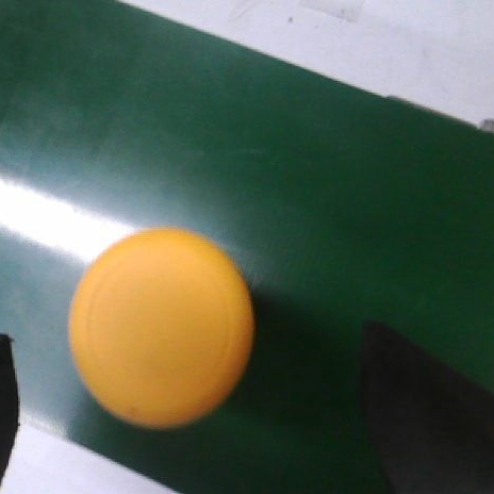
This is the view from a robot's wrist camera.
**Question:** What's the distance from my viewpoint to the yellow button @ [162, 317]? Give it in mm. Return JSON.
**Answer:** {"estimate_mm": 119}

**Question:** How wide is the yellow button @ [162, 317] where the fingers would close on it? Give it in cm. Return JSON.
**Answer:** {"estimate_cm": 4.2}

